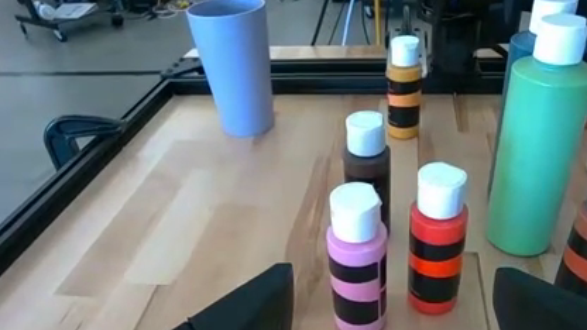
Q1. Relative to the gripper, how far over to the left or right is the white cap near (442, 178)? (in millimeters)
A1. Right by 37 mm

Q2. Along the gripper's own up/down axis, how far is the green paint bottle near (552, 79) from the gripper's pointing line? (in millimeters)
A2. Up by 34 mm

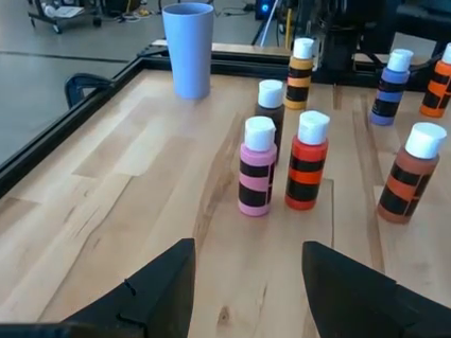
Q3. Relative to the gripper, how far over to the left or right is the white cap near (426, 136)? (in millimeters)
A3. Right by 164 mm

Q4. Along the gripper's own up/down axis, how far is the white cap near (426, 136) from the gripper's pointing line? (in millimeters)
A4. Up by 3 mm

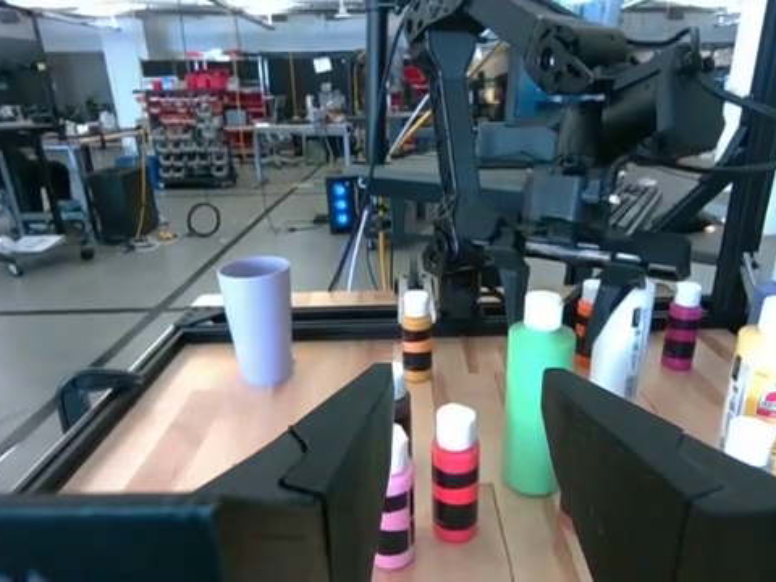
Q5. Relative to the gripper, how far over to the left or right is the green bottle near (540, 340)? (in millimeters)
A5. Right by 75 mm

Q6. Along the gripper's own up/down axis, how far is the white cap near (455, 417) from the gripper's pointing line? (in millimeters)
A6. Down by 141 mm

